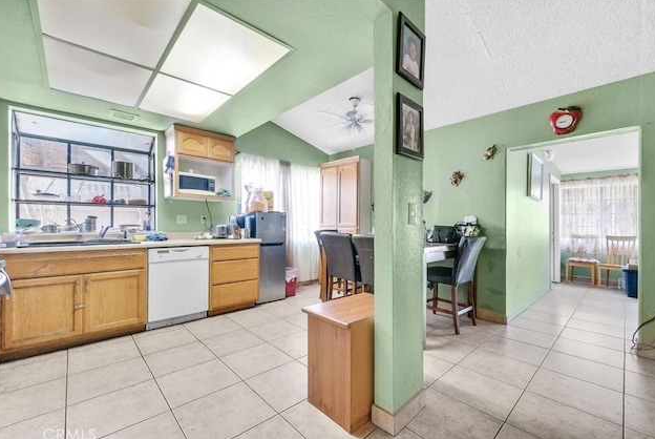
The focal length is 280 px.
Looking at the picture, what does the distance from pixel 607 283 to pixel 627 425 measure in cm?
491

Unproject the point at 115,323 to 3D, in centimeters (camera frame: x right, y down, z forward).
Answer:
(-202, 100, 262)

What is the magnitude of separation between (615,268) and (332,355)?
6.08 m

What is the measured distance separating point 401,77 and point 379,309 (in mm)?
1306

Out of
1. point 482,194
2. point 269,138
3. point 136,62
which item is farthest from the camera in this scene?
point 269,138

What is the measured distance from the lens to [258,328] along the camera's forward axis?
2.93m

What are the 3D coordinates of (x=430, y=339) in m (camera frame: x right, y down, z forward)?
(1.01, 1.18, 2.71)

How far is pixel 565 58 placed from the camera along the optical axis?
7.76 ft

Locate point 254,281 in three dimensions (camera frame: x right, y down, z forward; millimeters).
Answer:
(-962, 826, 3633)

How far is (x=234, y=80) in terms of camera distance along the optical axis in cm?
249

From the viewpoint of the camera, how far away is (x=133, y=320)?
2.72 m

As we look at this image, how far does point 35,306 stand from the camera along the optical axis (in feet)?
7.45

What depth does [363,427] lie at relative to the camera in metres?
1.50

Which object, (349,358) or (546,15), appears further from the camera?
(546,15)

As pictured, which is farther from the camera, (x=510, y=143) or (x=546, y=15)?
(x=510, y=143)

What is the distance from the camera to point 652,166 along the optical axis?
7.84 feet

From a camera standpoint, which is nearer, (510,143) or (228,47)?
(228,47)

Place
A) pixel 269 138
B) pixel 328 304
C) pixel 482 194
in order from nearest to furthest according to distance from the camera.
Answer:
1. pixel 328 304
2. pixel 482 194
3. pixel 269 138

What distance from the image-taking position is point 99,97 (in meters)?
2.71

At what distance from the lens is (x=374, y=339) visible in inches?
61.8

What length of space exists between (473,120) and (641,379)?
2.82 m

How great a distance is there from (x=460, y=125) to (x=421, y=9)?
2.16 meters

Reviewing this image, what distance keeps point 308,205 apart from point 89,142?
3187 millimetres
